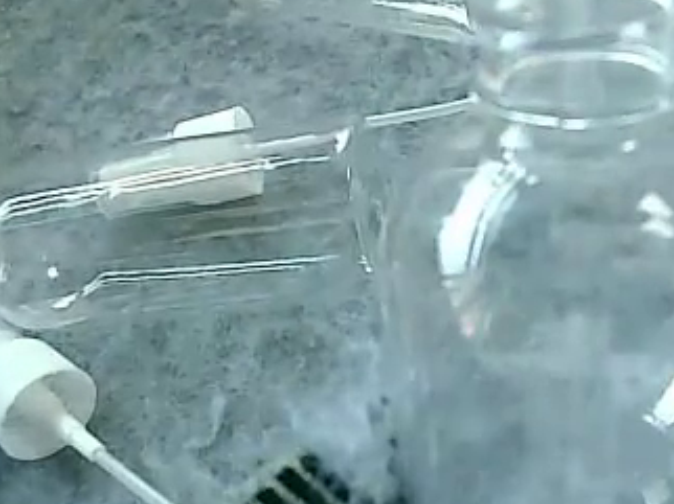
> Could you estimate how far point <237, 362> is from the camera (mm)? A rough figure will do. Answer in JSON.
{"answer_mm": 222}
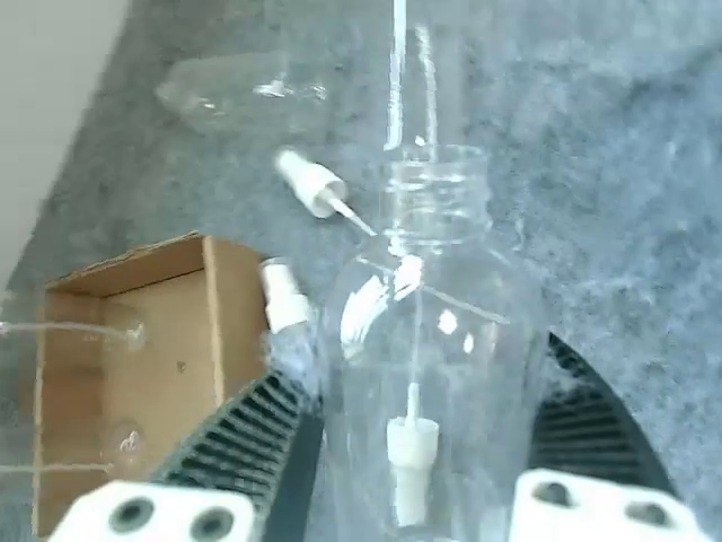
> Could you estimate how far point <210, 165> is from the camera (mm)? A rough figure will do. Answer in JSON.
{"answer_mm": 321}
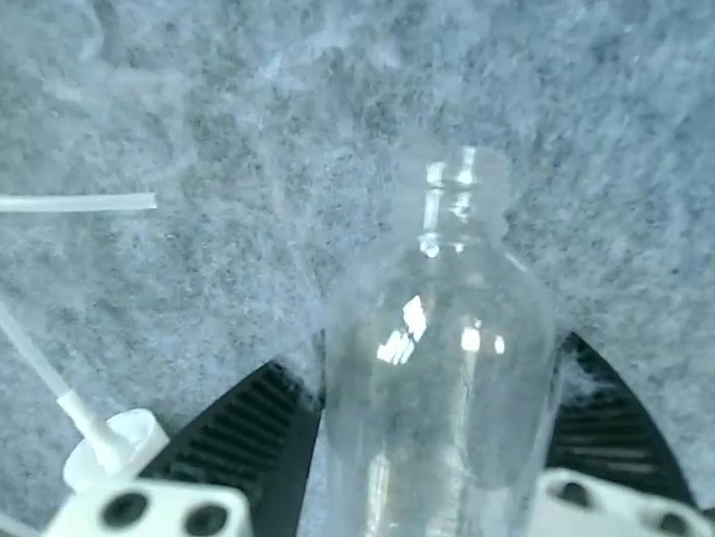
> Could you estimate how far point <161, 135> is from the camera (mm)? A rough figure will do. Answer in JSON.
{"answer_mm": 101}
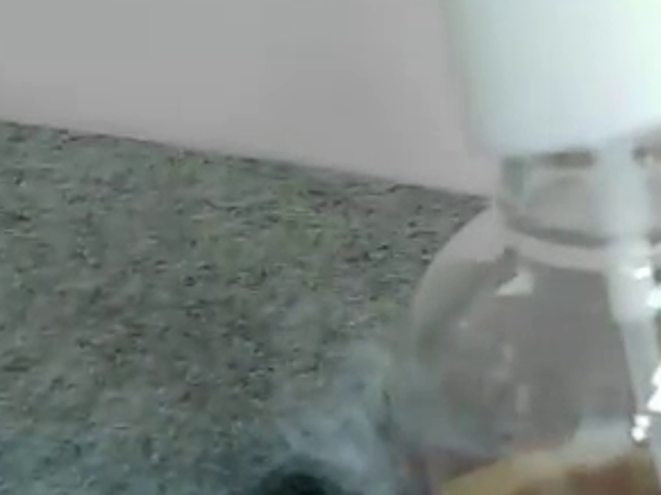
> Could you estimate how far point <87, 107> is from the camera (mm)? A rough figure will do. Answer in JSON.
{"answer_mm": 300}
